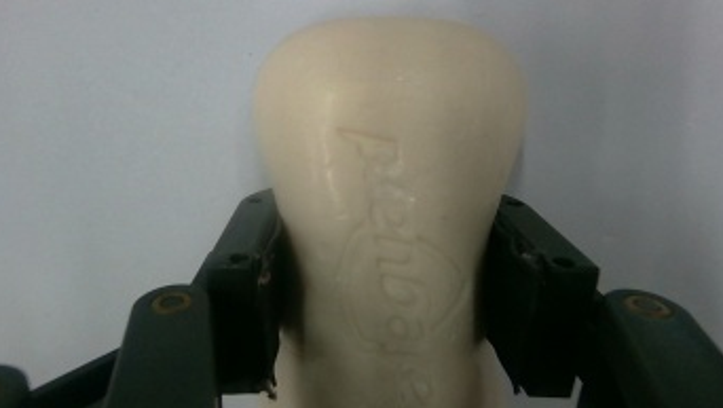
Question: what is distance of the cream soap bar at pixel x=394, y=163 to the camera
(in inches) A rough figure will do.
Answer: 3

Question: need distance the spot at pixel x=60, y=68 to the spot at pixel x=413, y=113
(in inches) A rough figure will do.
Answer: 3

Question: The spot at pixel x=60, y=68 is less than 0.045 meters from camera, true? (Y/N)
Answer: N

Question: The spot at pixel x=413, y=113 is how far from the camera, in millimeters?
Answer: 69

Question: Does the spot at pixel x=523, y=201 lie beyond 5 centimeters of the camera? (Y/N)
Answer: Y

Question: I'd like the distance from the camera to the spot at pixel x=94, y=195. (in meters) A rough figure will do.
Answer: 0.11

